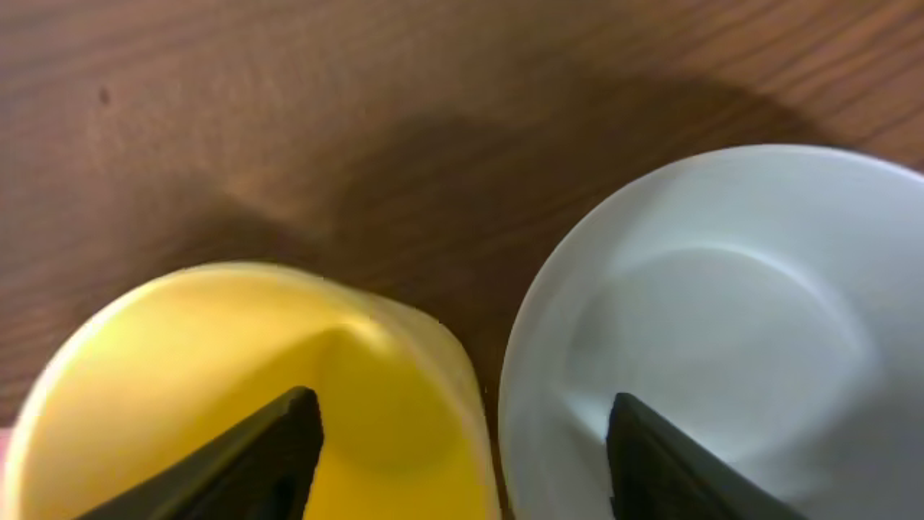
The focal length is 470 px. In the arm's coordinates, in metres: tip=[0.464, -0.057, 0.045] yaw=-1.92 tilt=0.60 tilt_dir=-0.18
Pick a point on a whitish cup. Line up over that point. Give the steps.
Whitish cup: at (722, 302)
Going straight down, the gripper lands at: (477, 397)
Error right in the picture ~ 0.074 m
Error up in the picture ~ 0.029 m
Picture right, in the arm's axes = (cos(yaw), sin(yaw)) = (cos(-1.92), sin(-1.92)) = (-0.342, -0.940)
Picture up, in the arm's axes = (-sin(yaw), cos(yaw)) = (0.940, -0.342)
Move = error right * picture right + error up * picture up = 0.074 * (-0.342, -0.940) + 0.029 * (0.940, -0.342) = (0.002, -0.079) m
Goal = tip + move = (0.464, -0.057) + (0.002, -0.079) = (0.466, -0.136) m
Distance to move = sqrt(0.002**2 + (-0.079)**2) = 0.079 m
Lined up before moving (within 0.02 m)? 0.079 >= 0.02, so no
